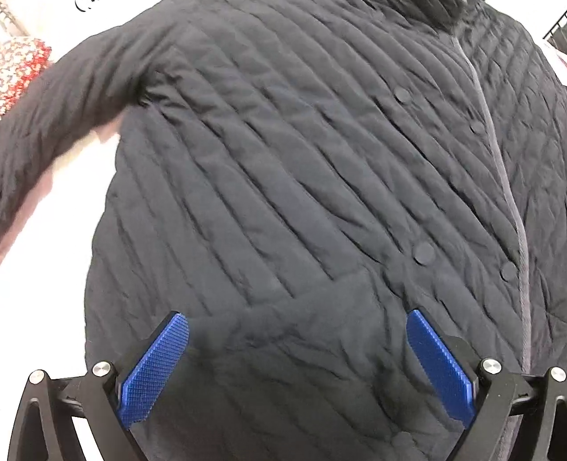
- Which one is less deep in the scene, the spot at (73, 221) or the spot at (217, 341)?
= spot at (217, 341)
- Depth of the spot at (78, 179) from the viewer? In cm, please. Digits only.
= 20.2
- How far off is the spot at (122, 191) from whoever took this picture? In cm, please. Digits only.
= 17.2
- In terms of depth, which comes first from the camera: the spot at (217, 349) or the spot at (91, 188)?
= spot at (217, 349)
- I'd like the distance from the camera to the spot at (77, 249). In cm, please. Digits only.
= 18.9
